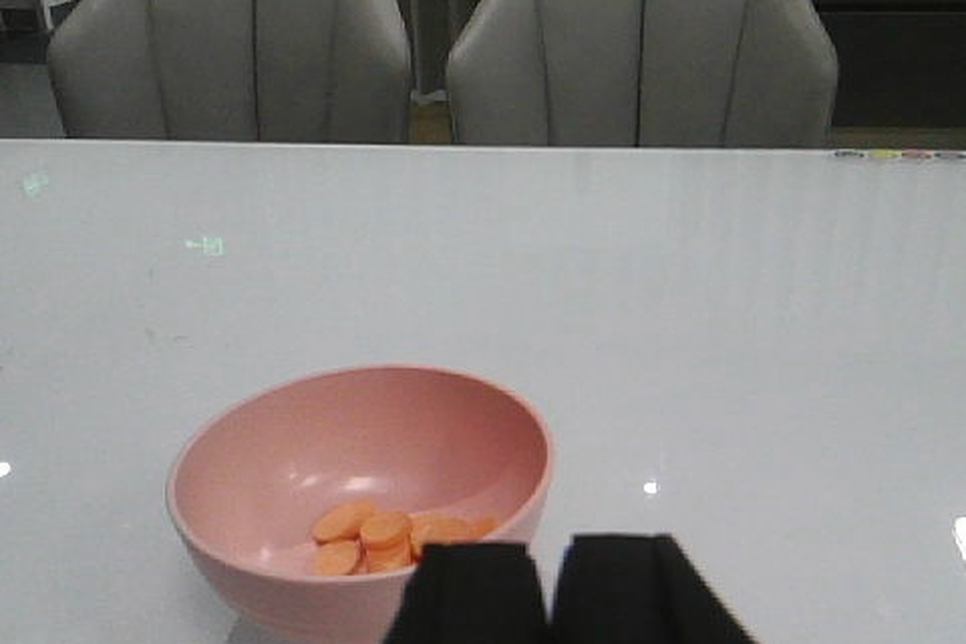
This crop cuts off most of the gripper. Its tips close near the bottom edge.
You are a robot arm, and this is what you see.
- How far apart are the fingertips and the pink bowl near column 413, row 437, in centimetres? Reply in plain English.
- It measures 30.9 cm.
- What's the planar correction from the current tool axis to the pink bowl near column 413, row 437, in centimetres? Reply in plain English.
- Go 5.3 cm left and 11.5 cm down.
